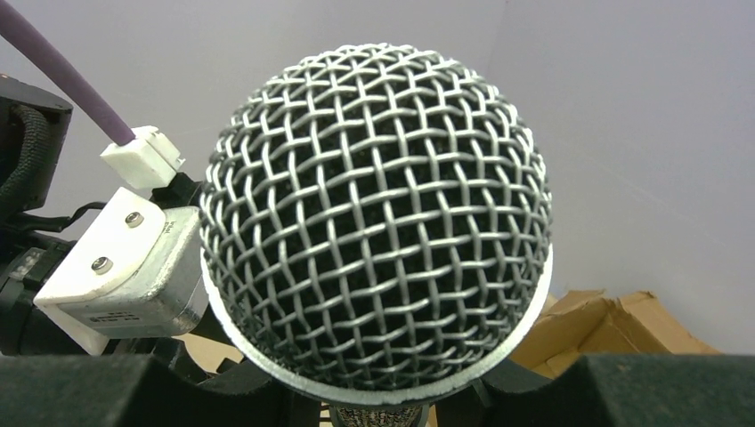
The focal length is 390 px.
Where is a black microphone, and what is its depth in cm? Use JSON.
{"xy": [376, 197], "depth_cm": 5.7}
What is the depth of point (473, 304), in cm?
6.0
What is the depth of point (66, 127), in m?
0.183
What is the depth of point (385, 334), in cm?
5.7
